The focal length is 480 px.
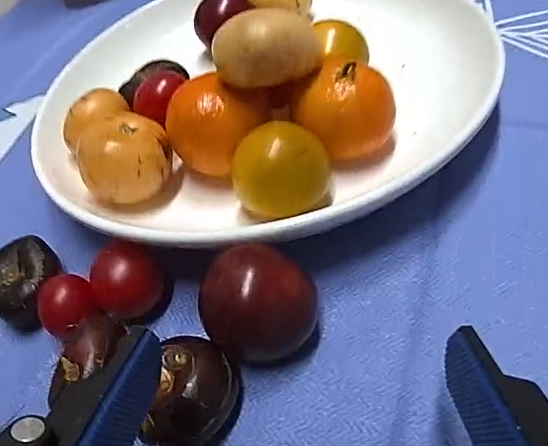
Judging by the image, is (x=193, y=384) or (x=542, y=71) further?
(x=542, y=71)

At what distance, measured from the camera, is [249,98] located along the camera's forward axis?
0.194m

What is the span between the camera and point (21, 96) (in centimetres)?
35.6

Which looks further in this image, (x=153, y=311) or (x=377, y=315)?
(x=153, y=311)

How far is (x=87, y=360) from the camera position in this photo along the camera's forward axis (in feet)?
0.463

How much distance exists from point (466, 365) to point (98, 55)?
29.2 centimetres

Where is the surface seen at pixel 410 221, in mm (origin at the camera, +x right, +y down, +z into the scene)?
(56, 0, 190)

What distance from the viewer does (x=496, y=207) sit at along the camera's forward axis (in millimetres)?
184

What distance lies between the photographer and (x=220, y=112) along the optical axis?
0.627ft

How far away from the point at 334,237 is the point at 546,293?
0.290 feet

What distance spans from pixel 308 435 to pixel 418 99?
0.555 feet

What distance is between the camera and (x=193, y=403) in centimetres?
13.9

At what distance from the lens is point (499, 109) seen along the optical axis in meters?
0.222

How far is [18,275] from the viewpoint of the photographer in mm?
191

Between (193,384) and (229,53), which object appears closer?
(193,384)

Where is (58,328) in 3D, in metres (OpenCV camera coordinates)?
(-0.085, 0.042, 0.171)

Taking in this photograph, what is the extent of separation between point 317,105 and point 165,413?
12.9 centimetres
